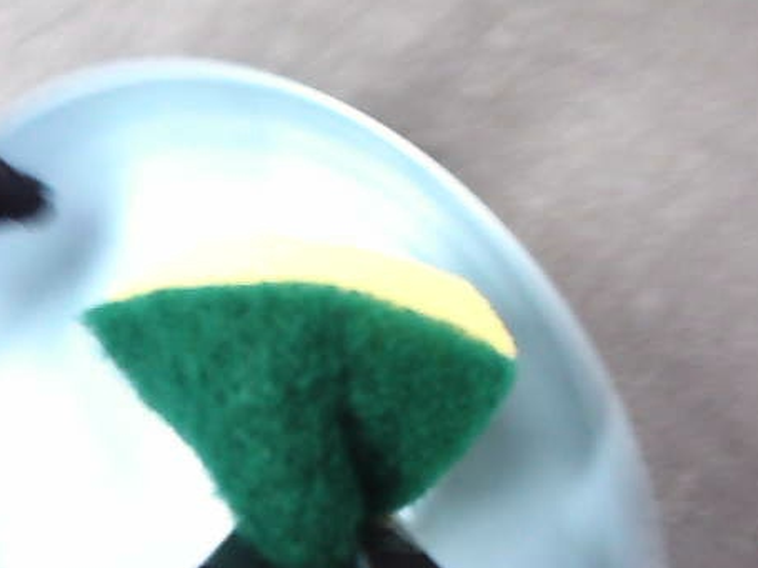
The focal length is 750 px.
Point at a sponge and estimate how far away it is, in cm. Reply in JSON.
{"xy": [327, 375], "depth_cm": 10.0}
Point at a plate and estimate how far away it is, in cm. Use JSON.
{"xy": [39, 508], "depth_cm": 24.3}
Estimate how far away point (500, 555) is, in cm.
28.3
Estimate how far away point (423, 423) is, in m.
0.108
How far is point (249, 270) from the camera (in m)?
0.105
